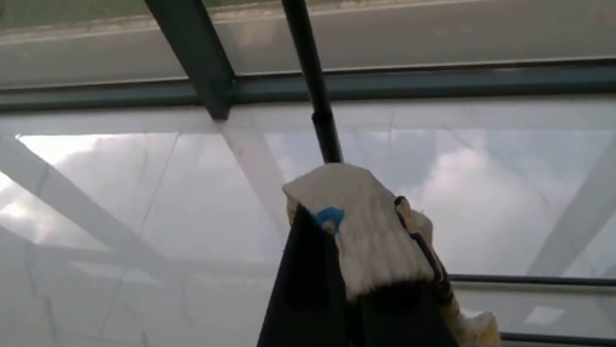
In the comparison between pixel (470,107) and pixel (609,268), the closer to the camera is pixel (609,268).
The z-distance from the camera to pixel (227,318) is 1.20m.
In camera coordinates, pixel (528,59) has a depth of 1.39m.
